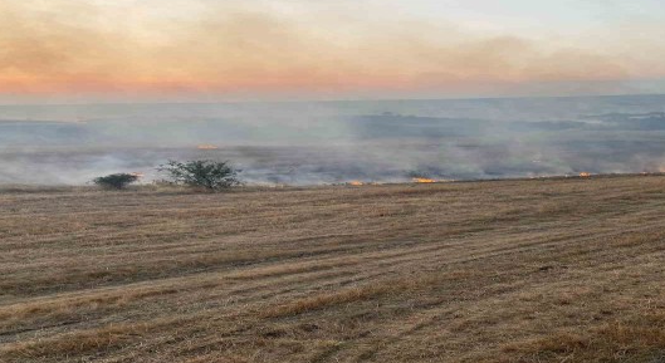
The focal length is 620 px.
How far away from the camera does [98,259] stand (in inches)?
744

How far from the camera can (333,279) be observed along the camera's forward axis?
15.1 metres

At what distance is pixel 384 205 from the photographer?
98.6ft

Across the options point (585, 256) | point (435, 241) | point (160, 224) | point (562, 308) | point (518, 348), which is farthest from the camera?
point (160, 224)

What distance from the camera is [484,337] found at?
10.3m

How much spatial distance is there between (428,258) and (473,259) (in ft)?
4.54

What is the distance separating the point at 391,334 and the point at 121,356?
441cm

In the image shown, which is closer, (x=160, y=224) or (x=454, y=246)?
(x=454, y=246)

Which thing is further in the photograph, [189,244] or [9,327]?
[189,244]

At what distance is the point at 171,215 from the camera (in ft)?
94.2

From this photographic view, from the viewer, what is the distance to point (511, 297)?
1270 centimetres

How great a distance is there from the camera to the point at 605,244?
1803 centimetres

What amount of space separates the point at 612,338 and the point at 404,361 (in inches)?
137

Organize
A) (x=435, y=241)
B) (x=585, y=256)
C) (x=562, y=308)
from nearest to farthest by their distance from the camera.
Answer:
(x=562, y=308) → (x=585, y=256) → (x=435, y=241)

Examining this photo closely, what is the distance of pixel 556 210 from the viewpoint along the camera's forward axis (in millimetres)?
26502

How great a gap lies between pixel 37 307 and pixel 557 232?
15.7m

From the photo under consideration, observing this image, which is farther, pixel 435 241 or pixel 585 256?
pixel 435 241

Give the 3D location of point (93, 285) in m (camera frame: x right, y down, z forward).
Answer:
(-6.11, 2.67, 16.19)

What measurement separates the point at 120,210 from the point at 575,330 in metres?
25.1

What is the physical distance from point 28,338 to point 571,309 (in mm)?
9845

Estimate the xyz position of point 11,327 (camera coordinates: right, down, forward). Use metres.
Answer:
(-6.03, 2.75, 11.99)

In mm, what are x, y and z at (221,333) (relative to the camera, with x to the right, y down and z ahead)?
(-1934, 2667, 11005)

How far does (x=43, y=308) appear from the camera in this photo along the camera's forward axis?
42.8 ft
